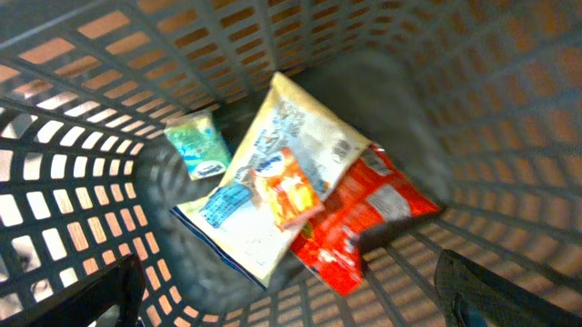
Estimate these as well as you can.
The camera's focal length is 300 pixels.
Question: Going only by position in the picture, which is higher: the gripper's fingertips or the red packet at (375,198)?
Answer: the red packet at (375,198)

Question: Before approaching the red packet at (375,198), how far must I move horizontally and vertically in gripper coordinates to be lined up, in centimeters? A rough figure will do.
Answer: right 9 centimetres, then down 10 centimetres

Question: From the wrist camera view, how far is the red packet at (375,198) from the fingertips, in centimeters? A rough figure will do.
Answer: 23 centimetres

